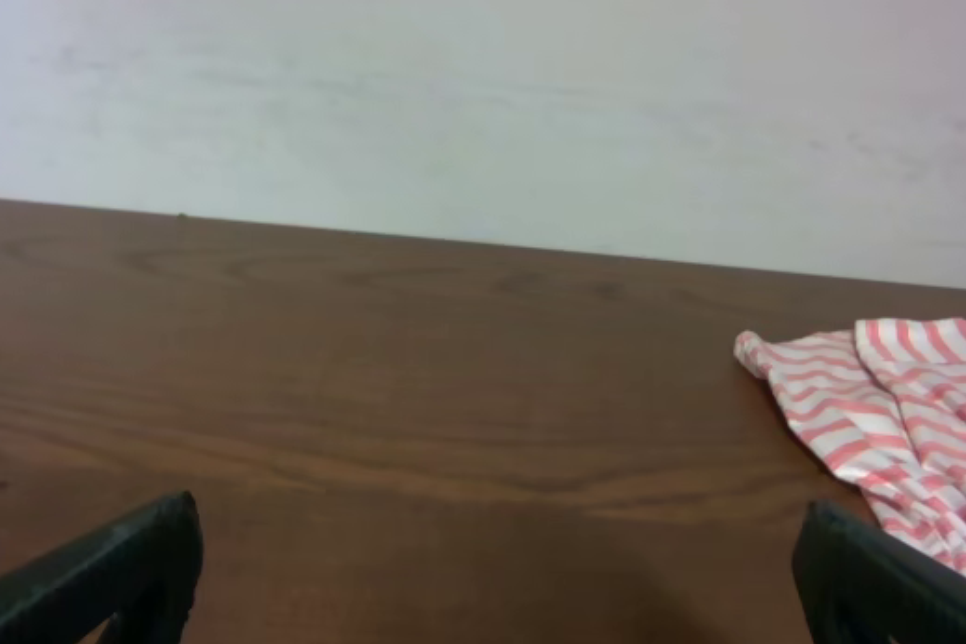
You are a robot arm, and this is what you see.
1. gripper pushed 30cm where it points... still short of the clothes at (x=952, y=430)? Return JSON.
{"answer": false}
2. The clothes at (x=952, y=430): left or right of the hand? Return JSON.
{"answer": "right"}
